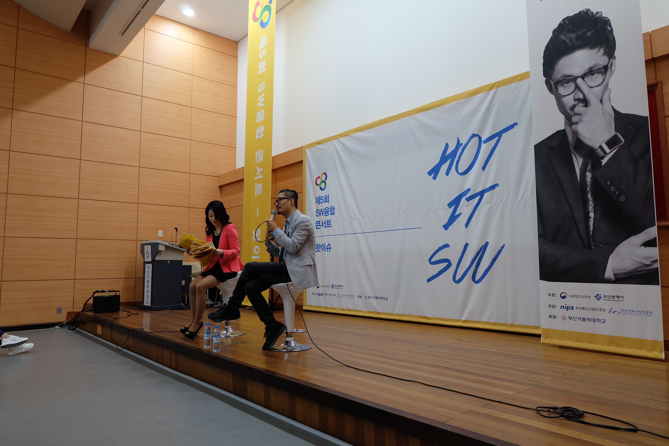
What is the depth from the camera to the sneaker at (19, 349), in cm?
518.3
